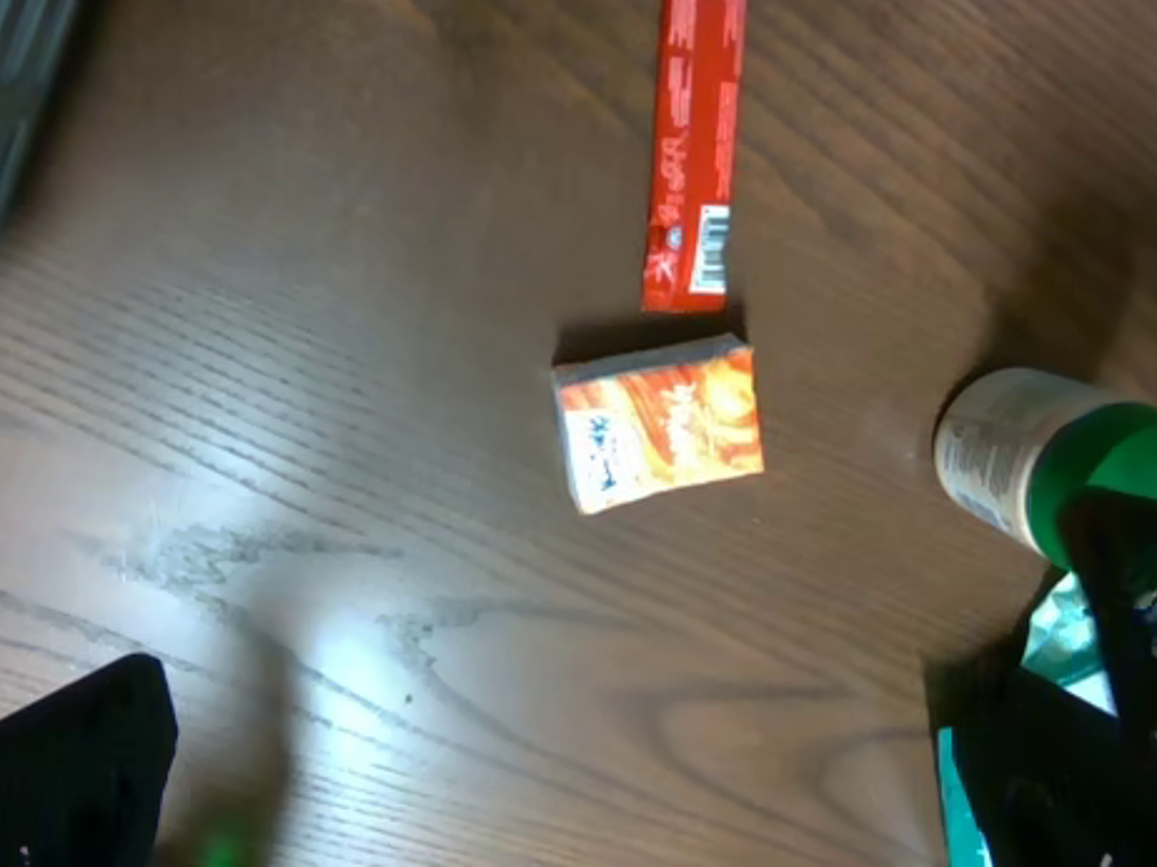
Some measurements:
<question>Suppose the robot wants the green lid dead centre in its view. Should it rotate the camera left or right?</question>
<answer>right</answer>
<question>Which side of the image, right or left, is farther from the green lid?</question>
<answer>left</answer>
